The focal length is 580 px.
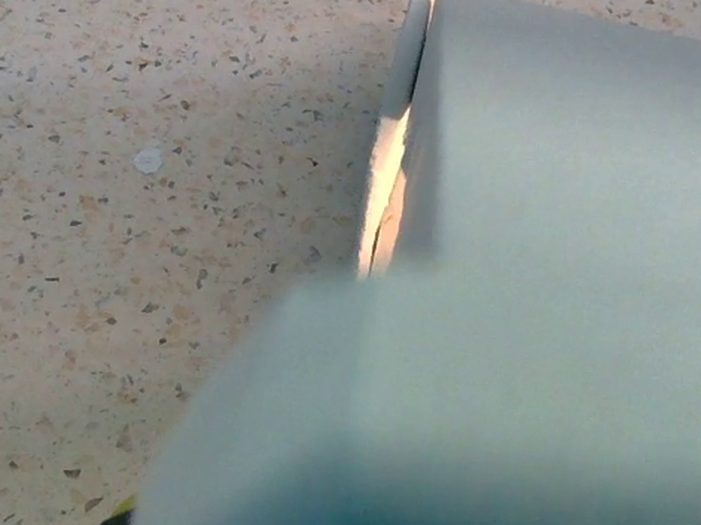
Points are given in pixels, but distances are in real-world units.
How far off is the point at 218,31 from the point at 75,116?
4.8cm

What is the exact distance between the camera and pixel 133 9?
0.169 m

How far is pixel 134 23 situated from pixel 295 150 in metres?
0.065

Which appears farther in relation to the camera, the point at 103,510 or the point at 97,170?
the point at 97,170

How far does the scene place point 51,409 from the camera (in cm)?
12.3

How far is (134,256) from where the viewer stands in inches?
5.45

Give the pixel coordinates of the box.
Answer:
(575, 223)

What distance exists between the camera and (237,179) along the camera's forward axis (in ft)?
0.491

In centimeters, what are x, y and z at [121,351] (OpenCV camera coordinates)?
(-5.2, 2.0, 12.9)

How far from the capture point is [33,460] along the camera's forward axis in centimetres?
11.9

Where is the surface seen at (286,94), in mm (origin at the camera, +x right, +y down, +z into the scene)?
(-18, -48, 162)

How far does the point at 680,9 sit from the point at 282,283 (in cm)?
16.5

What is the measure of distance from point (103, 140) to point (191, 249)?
40mm

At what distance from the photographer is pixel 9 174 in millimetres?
143

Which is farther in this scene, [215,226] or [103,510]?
[215,226]

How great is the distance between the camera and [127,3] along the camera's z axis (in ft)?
0.555

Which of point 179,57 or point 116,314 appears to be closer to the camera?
point 116,314

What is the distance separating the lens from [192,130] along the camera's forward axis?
154mm
